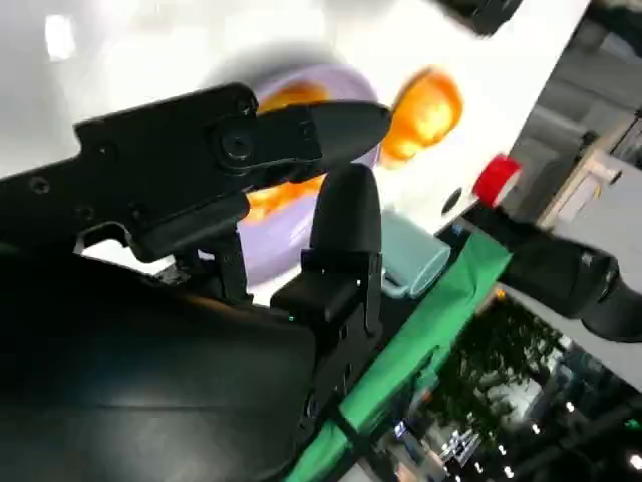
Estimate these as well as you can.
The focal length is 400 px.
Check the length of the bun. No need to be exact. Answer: around 10 centimeters
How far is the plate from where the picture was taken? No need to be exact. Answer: around 35 centimeters
